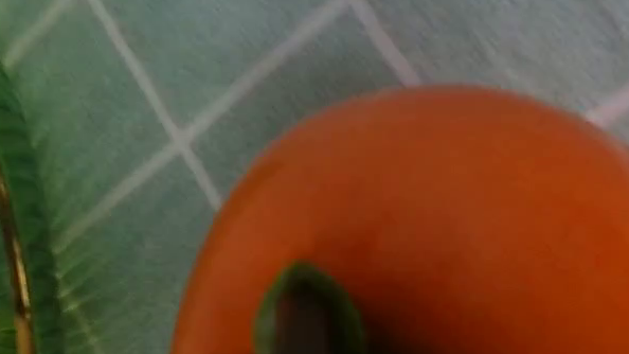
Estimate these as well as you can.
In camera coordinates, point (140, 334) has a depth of 20.0 cm.
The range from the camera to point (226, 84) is 18.1 cm.
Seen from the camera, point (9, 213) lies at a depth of 18.4 cm.
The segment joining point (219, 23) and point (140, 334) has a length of 6.8 cm.
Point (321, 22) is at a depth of 17.0 cm.
